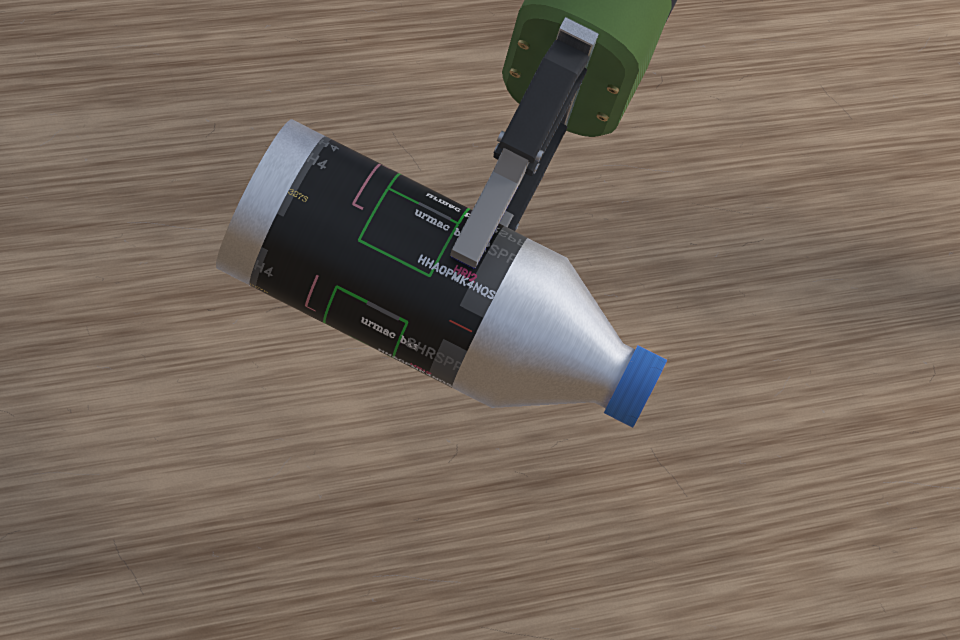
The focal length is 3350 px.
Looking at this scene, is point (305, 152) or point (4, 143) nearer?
point (305, 152)

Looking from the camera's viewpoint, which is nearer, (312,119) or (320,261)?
(320,261)

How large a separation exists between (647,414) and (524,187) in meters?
0.178

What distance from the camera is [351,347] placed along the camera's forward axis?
150.7 centimetres

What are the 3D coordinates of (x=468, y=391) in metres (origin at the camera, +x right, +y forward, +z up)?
(-0.004, 1.310, -0.028)

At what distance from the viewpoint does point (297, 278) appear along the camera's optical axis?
1.300 metres

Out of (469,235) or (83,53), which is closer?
(469,235)

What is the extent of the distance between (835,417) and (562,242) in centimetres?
16.6

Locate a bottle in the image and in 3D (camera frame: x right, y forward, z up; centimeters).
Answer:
(419,297), at (-2.3, 129.0, 0.9)

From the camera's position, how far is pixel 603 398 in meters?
1.311

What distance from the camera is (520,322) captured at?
4.226 feet

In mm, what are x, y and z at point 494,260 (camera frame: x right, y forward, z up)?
(6, 1295, 23)

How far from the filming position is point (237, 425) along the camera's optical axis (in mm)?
1443

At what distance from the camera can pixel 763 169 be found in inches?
67.19

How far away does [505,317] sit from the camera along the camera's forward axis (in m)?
1.288

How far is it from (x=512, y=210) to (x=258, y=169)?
0.414ft

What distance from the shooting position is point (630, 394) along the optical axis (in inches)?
51.35

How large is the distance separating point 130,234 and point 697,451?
281 mm
